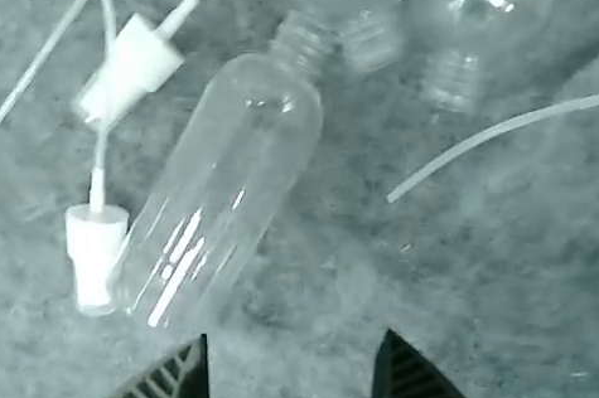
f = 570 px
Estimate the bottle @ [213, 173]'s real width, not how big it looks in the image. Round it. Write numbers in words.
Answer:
Four centimetres
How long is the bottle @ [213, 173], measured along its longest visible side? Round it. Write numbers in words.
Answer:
Twelve centimetres
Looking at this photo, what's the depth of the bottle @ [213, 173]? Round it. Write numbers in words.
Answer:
Nineteen centimetres
